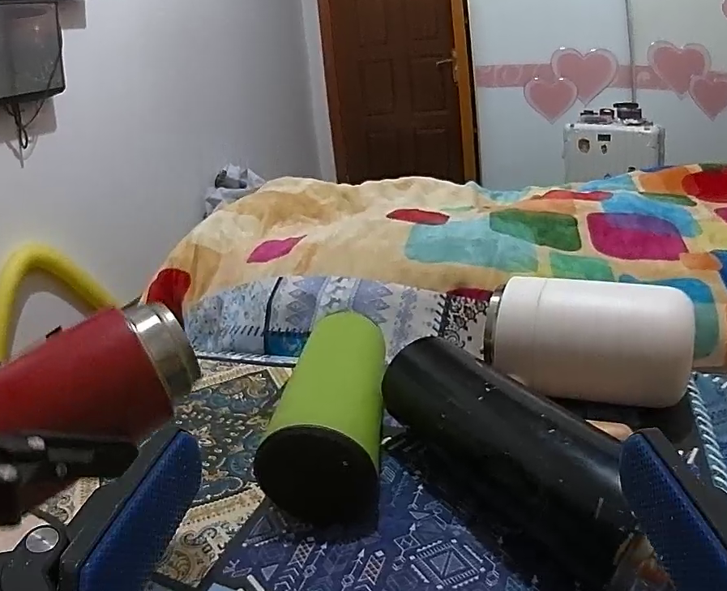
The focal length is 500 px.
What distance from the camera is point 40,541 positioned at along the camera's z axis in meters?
0.07

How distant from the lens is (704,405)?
28.8cm

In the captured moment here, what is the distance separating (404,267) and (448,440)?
0.41 meters

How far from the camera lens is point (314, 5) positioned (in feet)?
8.62

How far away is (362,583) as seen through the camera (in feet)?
0.69

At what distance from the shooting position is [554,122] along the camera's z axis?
1927 millimetres

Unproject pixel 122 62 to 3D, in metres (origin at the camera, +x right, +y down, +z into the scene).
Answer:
(-0.856, -0.802, 1.471)

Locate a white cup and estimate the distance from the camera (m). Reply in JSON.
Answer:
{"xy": [592, 337], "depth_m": 0.284}

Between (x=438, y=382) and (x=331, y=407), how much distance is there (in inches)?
2.44

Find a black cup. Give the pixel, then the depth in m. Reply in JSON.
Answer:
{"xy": [511, 455], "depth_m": 0.213}

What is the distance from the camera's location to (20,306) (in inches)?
46.24

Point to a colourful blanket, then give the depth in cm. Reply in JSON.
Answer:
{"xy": [625, 236], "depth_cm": 70.0}

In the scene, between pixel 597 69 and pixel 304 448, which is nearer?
pixel 304 448

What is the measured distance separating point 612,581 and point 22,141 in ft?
5.12

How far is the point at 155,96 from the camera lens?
5.406 ft

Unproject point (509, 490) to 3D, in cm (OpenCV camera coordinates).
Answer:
(6.5, 8.9, 20.9)

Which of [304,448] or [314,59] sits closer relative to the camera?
[304,448]

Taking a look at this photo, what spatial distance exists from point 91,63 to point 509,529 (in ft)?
5.62

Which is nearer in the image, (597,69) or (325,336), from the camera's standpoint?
(325,336)

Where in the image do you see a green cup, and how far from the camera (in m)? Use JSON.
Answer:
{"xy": [329, 430], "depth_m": 0.237}

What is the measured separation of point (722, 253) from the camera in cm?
62.3
